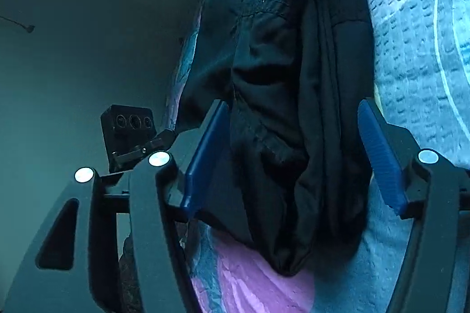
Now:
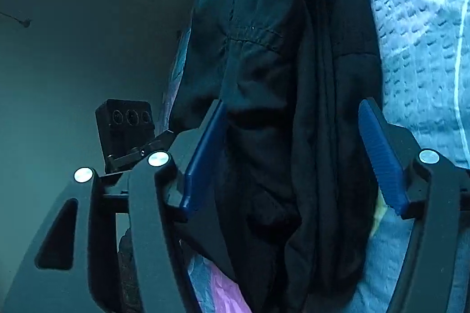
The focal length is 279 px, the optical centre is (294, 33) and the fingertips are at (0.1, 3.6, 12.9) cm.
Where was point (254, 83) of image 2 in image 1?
[265, 45]
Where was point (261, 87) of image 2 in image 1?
[271, 48]
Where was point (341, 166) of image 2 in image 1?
[343, 114]
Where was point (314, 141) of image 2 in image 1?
[319, 89]
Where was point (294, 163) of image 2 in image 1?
[301, 108]
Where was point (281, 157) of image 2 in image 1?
[288, 108]
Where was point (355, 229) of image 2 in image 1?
[357, 174]
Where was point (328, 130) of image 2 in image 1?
[330, 81]
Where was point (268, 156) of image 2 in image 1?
[277, 106]
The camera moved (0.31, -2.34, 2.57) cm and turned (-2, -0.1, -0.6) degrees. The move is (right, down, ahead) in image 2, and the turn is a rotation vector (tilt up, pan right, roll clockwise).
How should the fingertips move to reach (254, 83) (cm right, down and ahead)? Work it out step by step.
Match in image 1: (265, 45)
Lens distortion: small
Without the rotation = (265, 45) rotated by (2, 0.1, 0.6) degrees = (265, 35)
Shift in y = 35 - 83 = -48 px
Pixels from centre = 35 - 33 = 2 px
Depth = (focal length * move down - pixels from centre * move ahead) / shift = (279 * (-2.34) - 2 * 2.57) / (-48) = (-652.86 - 5.14) / (-48) = -658 / (-48) = 13.7 cm
Right of the camera = (x - centre x) * depth / focal length = (254 - 294) * 13.7 / 279 = -2.0 cm
Down from the camera = (y - centre y) * depth / focal length = (83 - 33) * 13.7 / 279 = 2.5 cm
From the fingertips = (right, down, depth) - fingertips = (-2.0, 2.5, 13.7) - (0.1, 3.6, 12.9) = (-2.1, -1.1, 0.8) cm
Would the fingertips close on that exact spot? maybe
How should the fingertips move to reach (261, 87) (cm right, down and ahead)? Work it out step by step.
Match in image 1: (271, 48)
Lens distortion: small
Without the rotation = (271, 48) rotated by (2, 0.1, 0.6) degrees = (271, 38)
Shift in y = 38 - 87 = -49 px
Pixels from centre = 38 - 33 = 5 px
Depth = (focal length * move down - pixels from centre * move ahead) / shift = (279 * (-2.34) - 5 * 2.57) / (-49) = (-652.86 - 12.85) / (-49) = -665.71 / (-49) = 13.6 cm
Right of the camera = (x - centre x) * depth / focal length = (261 - 294) * 13.6 / 279 = -1.6 cm
Down from the camera = (y - centre y) * depth / focal length = (87 - 33) * 13.6 / 279 = 2.6 cm
From the fingertips = (right, down, depth) - fingertips = (-1.6, 2.6, 13.6) - (0.1, 3.6, 12.9) = (-1.7, -1.0, 0.7) cm
Would the fingertips close on that exact spot? maybe
